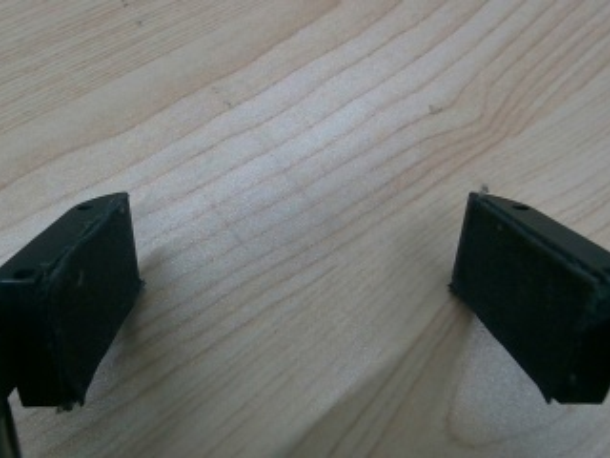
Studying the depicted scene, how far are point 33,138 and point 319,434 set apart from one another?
128 mm

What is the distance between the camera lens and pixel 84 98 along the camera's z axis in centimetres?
13.8

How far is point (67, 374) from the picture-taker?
7.0cm

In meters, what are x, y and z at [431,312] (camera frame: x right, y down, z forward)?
(0.036, 0.024, 0.121)

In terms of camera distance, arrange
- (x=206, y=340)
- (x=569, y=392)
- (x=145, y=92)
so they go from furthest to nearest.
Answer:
(x=145, y=92), (x=206, y=340), (x=569, y=392)

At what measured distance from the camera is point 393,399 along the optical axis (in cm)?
11.1

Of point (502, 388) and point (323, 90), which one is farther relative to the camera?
point (323, 90)

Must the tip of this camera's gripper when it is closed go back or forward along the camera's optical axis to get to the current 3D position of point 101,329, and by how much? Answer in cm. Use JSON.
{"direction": "back", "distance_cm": 3.1}

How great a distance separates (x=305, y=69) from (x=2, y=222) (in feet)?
0.369

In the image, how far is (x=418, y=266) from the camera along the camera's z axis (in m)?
0.126

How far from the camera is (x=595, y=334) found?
74 mm

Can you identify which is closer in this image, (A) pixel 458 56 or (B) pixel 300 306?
(B) pixel 300 306

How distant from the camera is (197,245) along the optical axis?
12.2 centimetres

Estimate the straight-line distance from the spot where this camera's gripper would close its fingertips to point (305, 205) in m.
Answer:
0.020

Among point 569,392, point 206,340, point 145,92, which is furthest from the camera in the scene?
point 145,92

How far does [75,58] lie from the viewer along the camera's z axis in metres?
0.144

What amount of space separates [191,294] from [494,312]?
7.7 centimetres

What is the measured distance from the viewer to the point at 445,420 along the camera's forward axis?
0.363ft

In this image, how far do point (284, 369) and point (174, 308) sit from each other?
35 millimetres

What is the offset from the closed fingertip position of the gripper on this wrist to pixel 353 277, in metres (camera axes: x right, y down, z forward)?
(0.014, 0.012, 0.010)

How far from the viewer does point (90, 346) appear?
0.254ft

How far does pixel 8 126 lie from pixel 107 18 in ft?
0.186

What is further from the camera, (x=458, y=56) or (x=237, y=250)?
(x=458, y=56)

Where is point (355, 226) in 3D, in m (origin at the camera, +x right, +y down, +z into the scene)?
(0.015, -0.001, 0.129)

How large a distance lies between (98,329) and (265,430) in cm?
5.1

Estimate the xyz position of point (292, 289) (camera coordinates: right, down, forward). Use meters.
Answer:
(-0.004, 0.017, 0.119)

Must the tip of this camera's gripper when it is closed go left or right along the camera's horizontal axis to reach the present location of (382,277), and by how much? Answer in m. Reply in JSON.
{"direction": "right", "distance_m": 0.022}
